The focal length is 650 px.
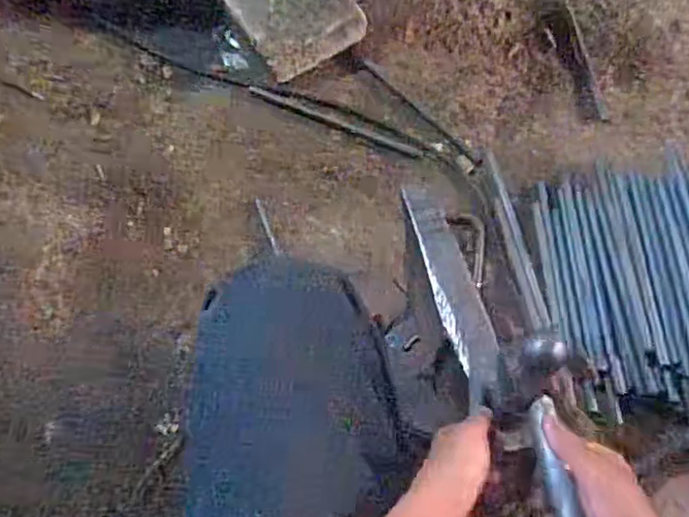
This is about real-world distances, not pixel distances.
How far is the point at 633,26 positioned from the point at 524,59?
0.247 meters

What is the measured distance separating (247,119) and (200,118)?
0.084 metres

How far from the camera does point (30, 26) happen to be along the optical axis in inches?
48.50

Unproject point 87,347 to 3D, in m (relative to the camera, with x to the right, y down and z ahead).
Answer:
(-0.315, 0.108, 0.830)

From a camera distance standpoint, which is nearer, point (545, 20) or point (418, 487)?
point (418, 487)

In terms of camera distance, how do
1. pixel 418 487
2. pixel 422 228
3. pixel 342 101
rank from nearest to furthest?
1. pixel 418 487
2. pixel 422 228
3. pixel 342 101

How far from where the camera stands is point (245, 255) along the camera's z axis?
3.475 ft

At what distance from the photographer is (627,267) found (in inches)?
38.70

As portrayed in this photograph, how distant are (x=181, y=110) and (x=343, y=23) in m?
0.336

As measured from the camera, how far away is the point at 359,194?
111.6cm

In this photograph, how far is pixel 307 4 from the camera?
1.174 metres

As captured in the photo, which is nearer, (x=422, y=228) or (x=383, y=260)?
(x=422, y=228)

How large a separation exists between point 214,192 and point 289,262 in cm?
19.0

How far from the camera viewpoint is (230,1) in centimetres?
118.3

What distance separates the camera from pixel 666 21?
124.0cm

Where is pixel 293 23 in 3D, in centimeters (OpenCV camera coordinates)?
(-9.1, -42.7, 117.1)

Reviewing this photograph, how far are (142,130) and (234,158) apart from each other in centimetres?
17.7

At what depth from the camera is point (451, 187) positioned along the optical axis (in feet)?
3.643

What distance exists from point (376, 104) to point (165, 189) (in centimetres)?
40.4

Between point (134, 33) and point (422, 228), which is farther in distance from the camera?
point (134, 33)

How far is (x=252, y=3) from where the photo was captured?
118.2 cm

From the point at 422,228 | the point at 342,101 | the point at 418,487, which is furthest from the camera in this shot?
the point at 342,101

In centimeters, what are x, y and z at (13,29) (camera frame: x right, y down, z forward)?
(-60.2, -42.1, 122.4)
